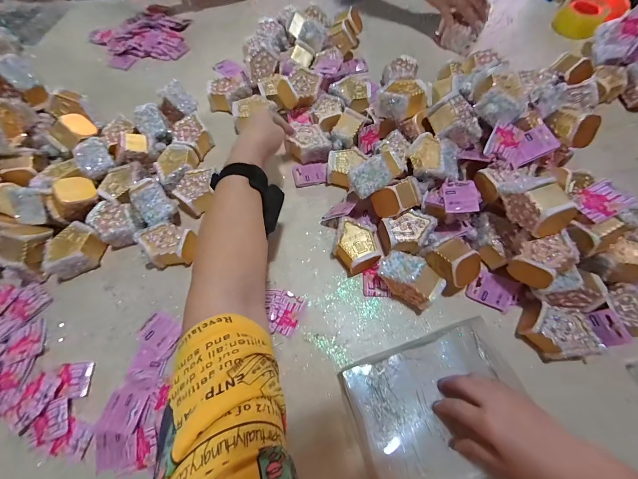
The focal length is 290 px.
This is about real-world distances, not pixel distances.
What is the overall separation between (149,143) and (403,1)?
29.18 inches

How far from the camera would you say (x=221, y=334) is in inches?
8.63

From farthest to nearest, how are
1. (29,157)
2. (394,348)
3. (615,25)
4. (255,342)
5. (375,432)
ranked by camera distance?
(615,25)
(29,157)
(394,348)
(375,432)
(255,342)

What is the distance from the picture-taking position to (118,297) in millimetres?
452

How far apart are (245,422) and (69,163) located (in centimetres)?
57.6

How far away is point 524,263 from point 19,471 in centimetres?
69.8

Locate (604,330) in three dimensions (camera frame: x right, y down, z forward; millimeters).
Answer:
(388, 123, 388)

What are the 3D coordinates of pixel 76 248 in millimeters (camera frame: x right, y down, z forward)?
(-366, 14, 431)

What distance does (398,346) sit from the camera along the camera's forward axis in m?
0.41

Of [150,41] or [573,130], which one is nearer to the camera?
[573,130]

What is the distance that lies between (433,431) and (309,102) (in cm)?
56.6

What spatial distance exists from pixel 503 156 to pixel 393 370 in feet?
1.15

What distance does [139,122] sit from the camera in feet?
1.72

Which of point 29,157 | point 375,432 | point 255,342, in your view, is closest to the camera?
point 255,342

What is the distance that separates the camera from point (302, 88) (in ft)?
1.75

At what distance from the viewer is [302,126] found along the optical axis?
20.61 inches

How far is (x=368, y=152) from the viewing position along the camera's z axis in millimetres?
540

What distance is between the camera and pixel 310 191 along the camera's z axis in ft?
1.72

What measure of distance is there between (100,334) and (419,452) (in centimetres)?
47.4

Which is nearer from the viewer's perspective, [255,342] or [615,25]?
[255,342]

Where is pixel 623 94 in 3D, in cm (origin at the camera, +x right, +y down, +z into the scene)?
(62.1, -29.6, 58.3)

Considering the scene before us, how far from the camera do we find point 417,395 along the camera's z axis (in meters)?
0.39

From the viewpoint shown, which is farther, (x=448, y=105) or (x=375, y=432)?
(x=448, y=105)
